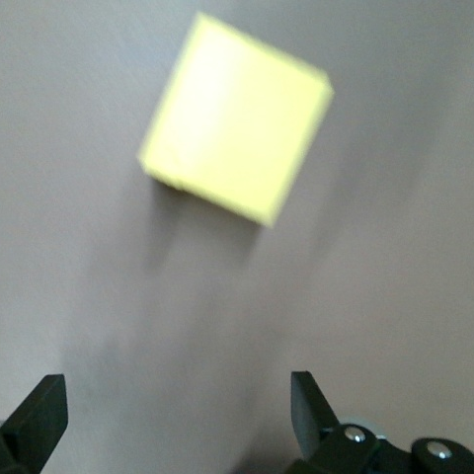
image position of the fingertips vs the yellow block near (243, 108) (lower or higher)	lower
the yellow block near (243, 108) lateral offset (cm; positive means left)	-2.6
